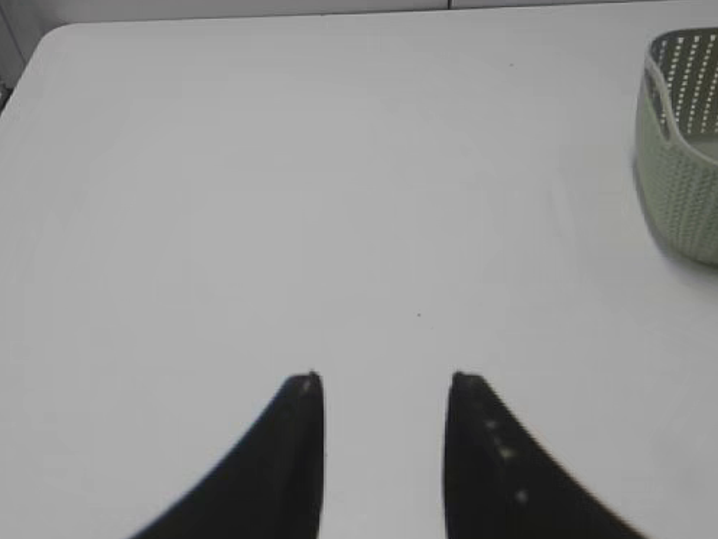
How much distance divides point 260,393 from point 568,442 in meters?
0.160

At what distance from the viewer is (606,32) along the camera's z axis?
2.076 feet

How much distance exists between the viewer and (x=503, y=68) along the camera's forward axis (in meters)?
0.592

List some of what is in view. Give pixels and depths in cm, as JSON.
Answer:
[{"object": "basket", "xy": [714, 195], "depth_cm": 38.2}]

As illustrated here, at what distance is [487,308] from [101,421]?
0.219 metres

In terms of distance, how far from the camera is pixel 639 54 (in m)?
0.604

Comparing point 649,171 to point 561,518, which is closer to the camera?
point 561,518

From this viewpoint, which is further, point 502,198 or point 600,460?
point 502,198

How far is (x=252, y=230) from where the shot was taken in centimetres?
46.4

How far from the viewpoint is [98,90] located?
0.580 meters

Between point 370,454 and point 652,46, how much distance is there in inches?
12.24

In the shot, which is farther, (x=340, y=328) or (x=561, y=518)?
(x=340, y=328)

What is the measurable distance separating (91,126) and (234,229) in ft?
0.554

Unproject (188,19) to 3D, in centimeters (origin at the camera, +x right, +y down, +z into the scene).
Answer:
(-16.1, -23.7, 66.7)

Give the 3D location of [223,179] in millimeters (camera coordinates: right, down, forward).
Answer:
(-96, -63, 499)

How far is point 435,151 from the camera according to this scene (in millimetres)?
516

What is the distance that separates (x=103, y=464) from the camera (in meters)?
0.358

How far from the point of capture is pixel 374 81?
0.580 meters
